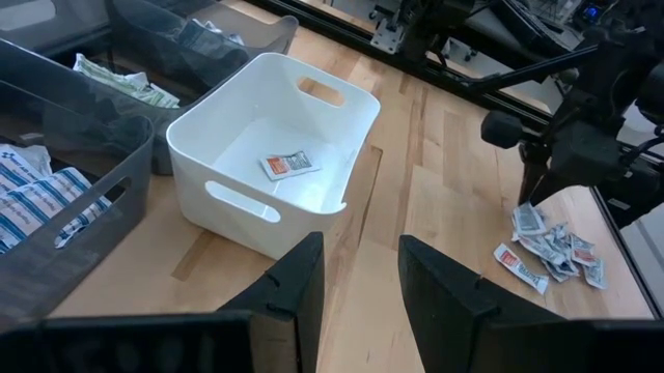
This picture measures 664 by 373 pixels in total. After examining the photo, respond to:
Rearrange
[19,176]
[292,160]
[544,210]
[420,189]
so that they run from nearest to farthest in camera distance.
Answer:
[19,176] → [292,160] → [420,189] → [544,210]

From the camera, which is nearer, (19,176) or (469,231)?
(19,176)

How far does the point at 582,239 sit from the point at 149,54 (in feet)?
1.933

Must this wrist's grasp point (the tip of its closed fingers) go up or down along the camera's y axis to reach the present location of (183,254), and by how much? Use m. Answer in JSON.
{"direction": "down", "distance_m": 0.032}

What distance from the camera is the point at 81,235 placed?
203 millimetres

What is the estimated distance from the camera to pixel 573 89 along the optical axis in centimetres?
37.1

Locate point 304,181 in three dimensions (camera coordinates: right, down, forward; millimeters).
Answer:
(-32, -8, 354)

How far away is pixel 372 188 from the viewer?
39.0cm

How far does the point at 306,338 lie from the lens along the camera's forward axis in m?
0.073

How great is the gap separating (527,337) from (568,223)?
51.7cm

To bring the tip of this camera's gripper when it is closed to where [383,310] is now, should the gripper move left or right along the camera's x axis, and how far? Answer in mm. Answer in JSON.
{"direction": "right", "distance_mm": 31}

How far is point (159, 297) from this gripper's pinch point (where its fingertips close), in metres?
0.193

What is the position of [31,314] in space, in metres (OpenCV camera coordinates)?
(-0.178, 0.073, 0.195)

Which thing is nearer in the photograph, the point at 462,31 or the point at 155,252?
the point at 155,252

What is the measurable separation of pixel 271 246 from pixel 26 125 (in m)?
0.229

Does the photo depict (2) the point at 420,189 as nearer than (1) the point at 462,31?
Yes

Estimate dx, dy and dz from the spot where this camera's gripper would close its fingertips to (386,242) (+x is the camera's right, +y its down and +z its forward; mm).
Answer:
(42, 35, 229)

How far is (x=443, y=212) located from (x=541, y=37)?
2.276 ft

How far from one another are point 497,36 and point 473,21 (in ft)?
0.246

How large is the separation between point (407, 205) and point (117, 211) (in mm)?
281

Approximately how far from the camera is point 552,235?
42.6 cm

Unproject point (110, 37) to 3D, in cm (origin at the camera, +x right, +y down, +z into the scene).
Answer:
(-25.9, -17.5, 38.3)

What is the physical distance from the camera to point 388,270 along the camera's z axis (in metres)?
0.317

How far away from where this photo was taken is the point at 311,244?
96 millimetres

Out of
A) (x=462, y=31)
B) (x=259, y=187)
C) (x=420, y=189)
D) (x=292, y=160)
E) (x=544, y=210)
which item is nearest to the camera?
(x=259, y=187)

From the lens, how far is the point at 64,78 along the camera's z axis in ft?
0.797

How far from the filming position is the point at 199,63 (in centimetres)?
37.4
